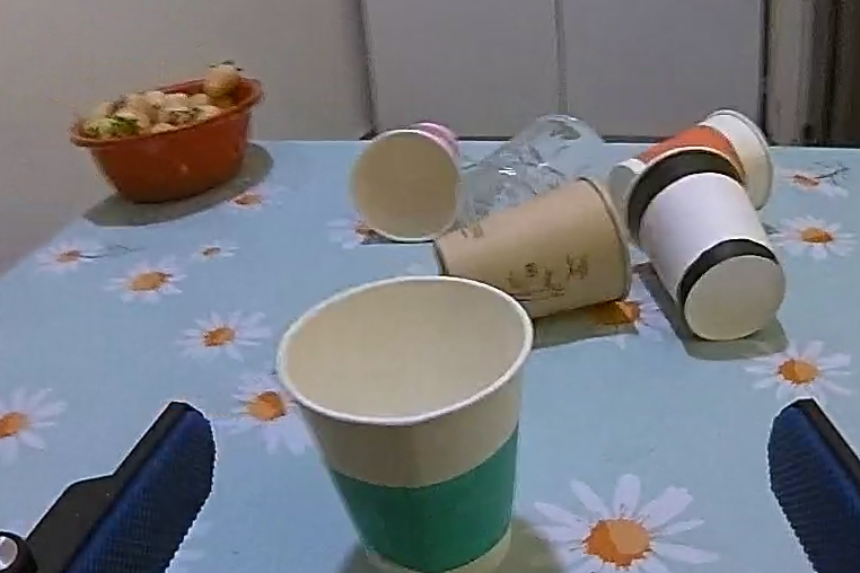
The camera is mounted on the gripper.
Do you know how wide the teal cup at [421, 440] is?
My estimate is 61 millimeters.
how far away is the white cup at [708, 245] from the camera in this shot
Around 320 millimeters.
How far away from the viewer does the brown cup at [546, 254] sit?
Estimated at 334 millimeters.
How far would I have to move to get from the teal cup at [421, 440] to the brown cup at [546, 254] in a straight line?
About 171 millimeters.
